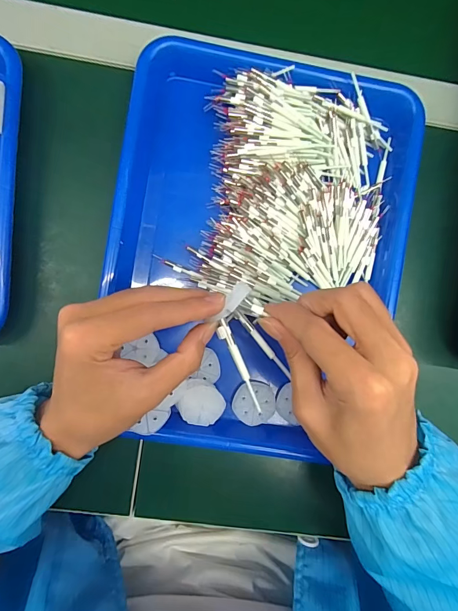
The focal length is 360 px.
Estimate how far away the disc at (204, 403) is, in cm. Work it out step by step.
Edge pixels: (175, 404), (226, 404)
Physical span ≈ 4.3 cm
Span in the image = 226 - 175 = 51 px
Depth = focal length · physical span / span in the image = 360 · 4.3 / 51 = 30.4 cm
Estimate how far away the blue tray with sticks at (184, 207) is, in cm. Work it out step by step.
Edge pixels: (286, 59), (224, 450)
Physical span ≈ 33.9 cm
Span in the image = √((286 - 224)² + (450 - 59)²) = 396 px
Depth = focal length · physical span / span in the image = 360 · 33.9 / 396 = 30.8 cm
